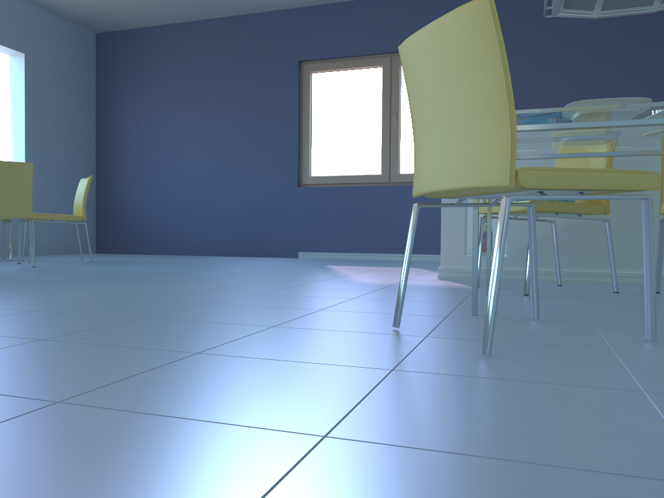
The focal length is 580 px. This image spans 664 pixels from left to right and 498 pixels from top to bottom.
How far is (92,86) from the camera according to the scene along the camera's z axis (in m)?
6.49

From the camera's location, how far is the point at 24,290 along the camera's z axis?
2.32 m

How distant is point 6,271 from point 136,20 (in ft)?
12.2

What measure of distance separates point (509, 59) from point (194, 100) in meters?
3.22

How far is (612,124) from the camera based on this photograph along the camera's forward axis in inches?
61.8

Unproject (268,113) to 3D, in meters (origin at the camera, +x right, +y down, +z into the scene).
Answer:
(-0.65, -1.38, 5.86)

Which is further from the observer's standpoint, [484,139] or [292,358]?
[484,139]

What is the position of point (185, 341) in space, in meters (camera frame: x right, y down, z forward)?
(-0.32, 0.20, 1.25)

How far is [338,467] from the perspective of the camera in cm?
58

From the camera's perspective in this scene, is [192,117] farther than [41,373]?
Yes

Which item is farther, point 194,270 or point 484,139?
point 194,270

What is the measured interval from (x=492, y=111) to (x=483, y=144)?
0.22ft

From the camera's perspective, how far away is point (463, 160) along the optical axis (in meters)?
1.23

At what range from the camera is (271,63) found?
5.84 m

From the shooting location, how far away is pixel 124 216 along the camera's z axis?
645 centimetres

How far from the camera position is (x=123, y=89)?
6.42m

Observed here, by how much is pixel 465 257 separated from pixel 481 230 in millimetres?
488

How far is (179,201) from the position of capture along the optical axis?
6.21 metres

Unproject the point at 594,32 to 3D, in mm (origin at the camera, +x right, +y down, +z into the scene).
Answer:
(2222, -1832, 4872)

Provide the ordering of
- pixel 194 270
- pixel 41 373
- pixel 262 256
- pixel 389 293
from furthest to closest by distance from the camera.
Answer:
1. pixel 262 256
2. pixel 194 270
3. pixel 389 293
4. pixel 41 373

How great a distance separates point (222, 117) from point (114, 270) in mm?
2878

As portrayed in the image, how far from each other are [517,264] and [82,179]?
366 cm

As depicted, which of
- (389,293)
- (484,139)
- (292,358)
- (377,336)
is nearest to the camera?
(292,358)
